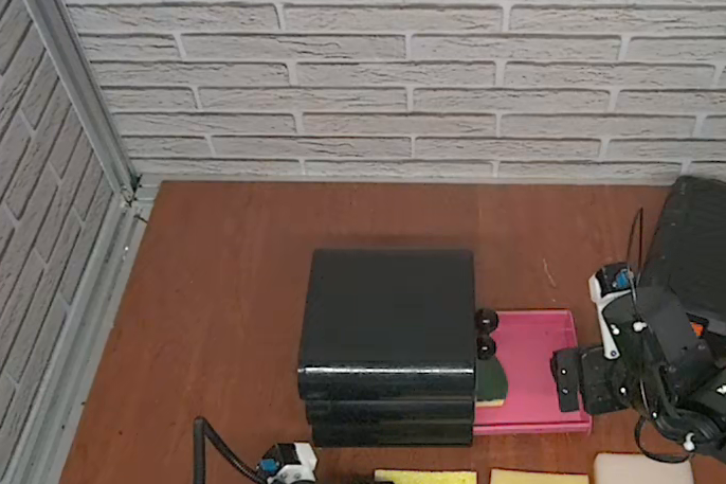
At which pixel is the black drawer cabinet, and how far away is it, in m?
(388, 338), 0.835 m
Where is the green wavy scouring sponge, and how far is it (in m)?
(491, 390), 0.966 m
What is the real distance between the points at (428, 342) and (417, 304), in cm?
5.3
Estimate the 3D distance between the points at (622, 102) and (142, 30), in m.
0.70
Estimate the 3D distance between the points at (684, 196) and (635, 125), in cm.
14.4
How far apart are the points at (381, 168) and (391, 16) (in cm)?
28.0
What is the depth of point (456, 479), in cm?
91.3
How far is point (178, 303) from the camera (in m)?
1.09
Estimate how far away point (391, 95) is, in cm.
116.7
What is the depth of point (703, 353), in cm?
65.8
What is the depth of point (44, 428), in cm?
101.4
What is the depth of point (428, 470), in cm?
91.3
